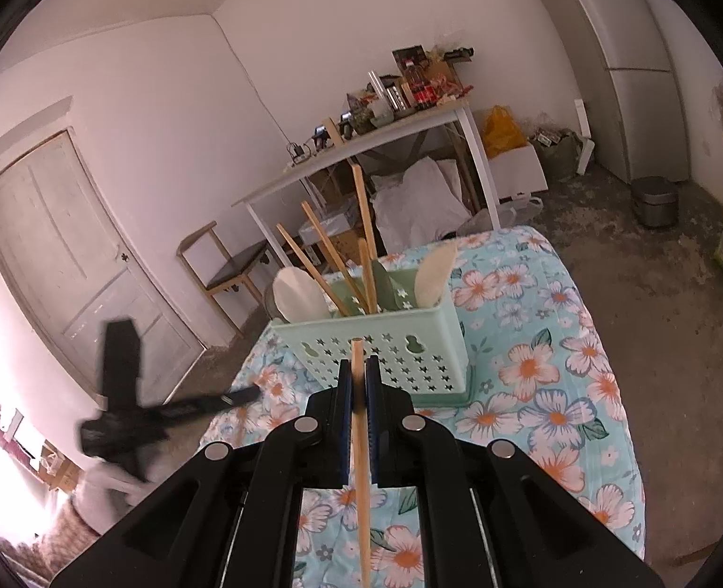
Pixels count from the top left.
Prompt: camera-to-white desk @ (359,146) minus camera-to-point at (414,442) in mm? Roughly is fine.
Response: 930

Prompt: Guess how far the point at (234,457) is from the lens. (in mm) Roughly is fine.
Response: 65

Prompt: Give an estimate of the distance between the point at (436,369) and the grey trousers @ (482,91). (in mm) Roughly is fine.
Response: No grey trousers in view.

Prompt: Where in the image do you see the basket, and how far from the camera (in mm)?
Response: (383,344), 259mm

